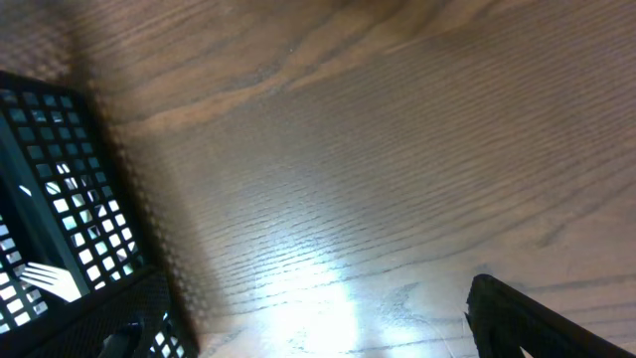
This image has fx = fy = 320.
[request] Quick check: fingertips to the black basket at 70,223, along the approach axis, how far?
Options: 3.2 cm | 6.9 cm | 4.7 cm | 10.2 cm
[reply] 10.2 cm
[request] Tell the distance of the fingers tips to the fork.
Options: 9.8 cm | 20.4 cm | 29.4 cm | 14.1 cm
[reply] 29.4 cm
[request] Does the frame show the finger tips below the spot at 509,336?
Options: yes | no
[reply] no
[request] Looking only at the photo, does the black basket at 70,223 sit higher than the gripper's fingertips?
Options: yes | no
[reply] yes
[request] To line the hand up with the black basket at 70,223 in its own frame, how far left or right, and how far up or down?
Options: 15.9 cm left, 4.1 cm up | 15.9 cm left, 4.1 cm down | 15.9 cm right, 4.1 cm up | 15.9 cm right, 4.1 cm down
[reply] 15.9 cm left, 4.1 cm down
